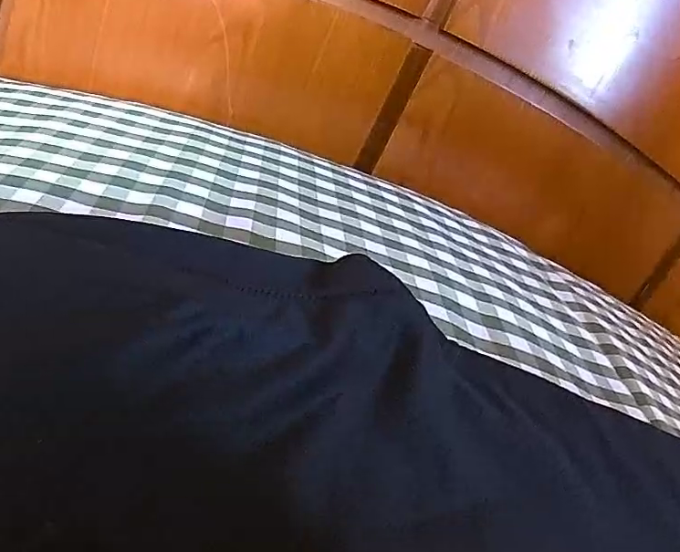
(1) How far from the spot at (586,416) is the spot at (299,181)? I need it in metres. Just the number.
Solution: 0.238
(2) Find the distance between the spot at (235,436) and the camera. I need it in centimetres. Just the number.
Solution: 16.1
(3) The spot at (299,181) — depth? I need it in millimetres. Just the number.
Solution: 389
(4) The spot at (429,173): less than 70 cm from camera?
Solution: yep
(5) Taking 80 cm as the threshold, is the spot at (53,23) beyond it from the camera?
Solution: nope
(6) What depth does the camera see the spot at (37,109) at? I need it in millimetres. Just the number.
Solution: 347
